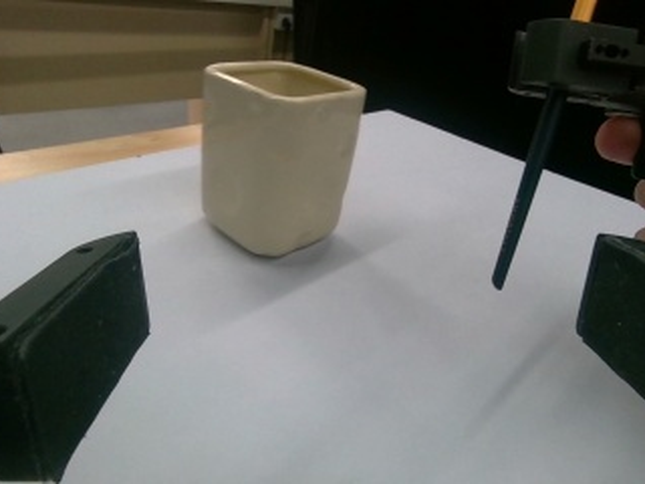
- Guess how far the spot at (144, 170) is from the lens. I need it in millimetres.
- 374 millimetres, roughly.
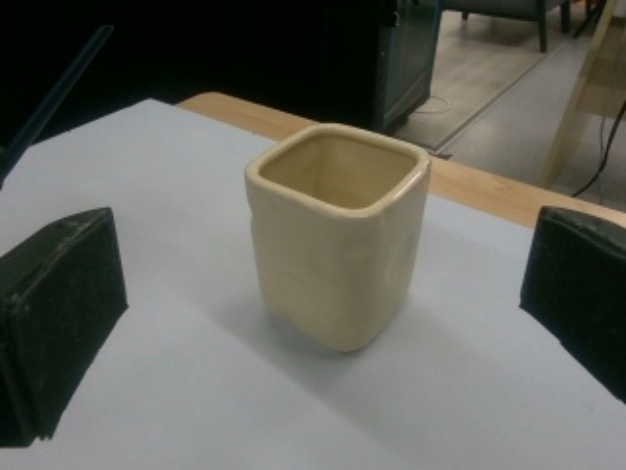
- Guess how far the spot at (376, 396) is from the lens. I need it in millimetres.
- 241 millimetres, roughly.
